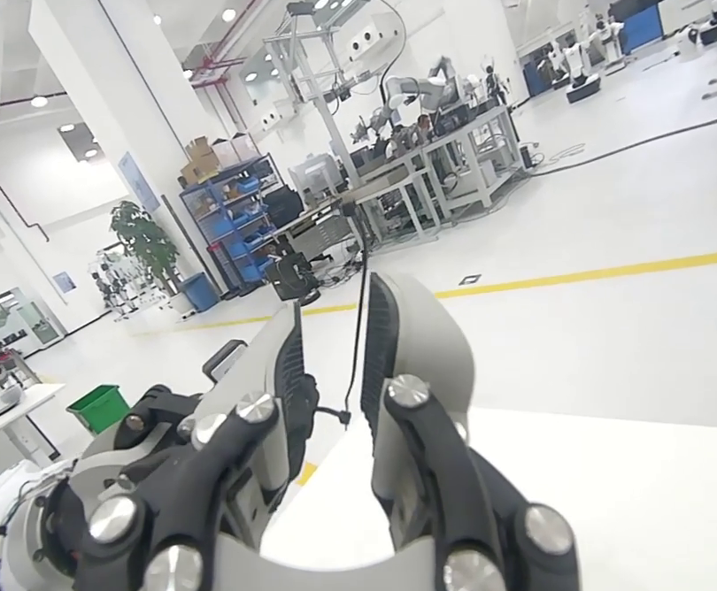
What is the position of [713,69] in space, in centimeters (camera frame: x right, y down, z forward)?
(354.3, -227.1, 433.0)

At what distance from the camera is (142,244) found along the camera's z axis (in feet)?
16.433

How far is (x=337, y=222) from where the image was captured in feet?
14.239

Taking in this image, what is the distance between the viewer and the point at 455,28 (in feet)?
18.639

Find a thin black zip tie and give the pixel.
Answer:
(359,324)

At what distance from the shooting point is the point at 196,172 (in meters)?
4.750

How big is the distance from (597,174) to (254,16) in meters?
5.984

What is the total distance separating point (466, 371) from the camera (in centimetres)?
9.7

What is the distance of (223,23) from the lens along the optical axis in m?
6.439

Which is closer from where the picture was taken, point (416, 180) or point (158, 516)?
point (158, 516)

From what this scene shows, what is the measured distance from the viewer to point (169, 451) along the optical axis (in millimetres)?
161

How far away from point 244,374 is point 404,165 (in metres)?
4.032

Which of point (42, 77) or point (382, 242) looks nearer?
point (382, 242)

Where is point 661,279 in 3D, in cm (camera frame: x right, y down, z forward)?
(127.3, -6.7, 178.9)

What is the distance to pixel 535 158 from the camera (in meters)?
4.435

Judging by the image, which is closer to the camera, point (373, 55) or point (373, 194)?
point (373, 194)

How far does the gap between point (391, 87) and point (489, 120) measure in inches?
38.36

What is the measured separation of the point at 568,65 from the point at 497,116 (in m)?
2.683
